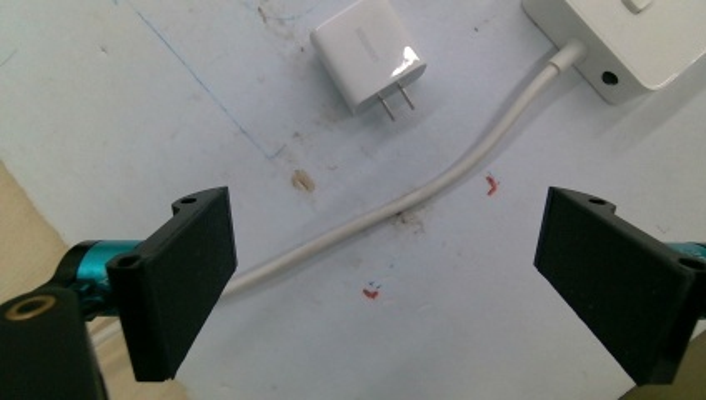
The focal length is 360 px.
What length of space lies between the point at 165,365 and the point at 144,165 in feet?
0.632

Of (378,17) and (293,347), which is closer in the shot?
(378,17)

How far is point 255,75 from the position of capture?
22.3cm

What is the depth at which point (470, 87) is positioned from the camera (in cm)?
21.6

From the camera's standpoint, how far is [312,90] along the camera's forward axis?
22.1cm

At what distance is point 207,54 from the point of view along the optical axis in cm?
22.5

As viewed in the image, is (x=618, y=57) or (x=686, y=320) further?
(x=618, y=57)

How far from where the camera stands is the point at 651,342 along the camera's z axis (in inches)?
2.67

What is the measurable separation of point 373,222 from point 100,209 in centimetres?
17.4

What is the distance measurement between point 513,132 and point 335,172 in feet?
0.358

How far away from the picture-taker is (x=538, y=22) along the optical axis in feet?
0.684

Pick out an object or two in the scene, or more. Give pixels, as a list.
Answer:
- cable [392, 207]

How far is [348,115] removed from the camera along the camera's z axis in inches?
8.66

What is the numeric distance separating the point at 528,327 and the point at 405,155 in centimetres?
12.7

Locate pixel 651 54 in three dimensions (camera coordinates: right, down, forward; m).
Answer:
(0.151, -0.074, 0.182)

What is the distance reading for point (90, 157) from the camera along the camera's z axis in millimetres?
229

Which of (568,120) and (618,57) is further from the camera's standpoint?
(568,120)

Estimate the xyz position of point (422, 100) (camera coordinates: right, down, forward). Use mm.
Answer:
(41, -60, 217)
